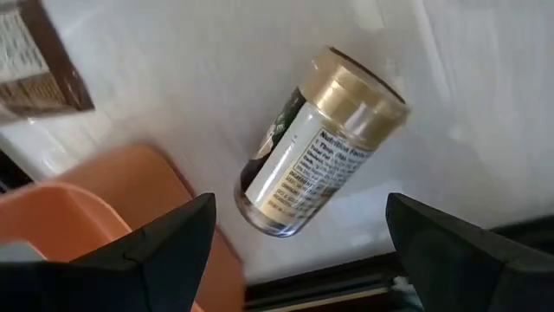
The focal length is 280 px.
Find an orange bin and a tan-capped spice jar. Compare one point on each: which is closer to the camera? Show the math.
Orange bin: at (86, 216), depth ≈ 26.8 cm
Tan-capped spice jar: at (320, 138), depth ≈ 14.2 cm
Depths: 14.2 < 26.8
Answer: tan-capped spice jar
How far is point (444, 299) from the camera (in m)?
0.076
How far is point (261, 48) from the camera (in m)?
0.182
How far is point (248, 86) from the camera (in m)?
0.196
